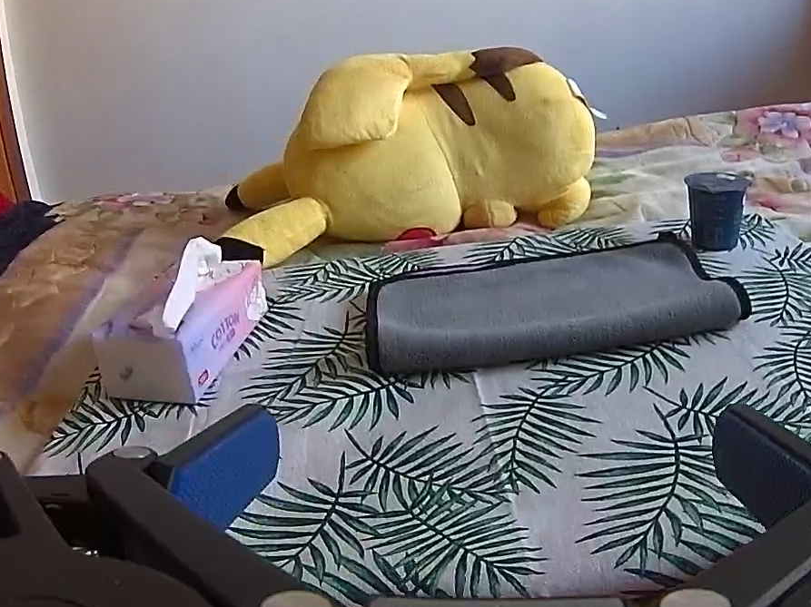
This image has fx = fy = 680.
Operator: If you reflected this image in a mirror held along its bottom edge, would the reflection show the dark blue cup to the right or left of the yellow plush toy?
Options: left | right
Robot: right
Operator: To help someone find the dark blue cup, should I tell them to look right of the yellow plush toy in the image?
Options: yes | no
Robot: yes
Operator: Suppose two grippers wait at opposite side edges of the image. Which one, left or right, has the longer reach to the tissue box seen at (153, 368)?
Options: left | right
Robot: right
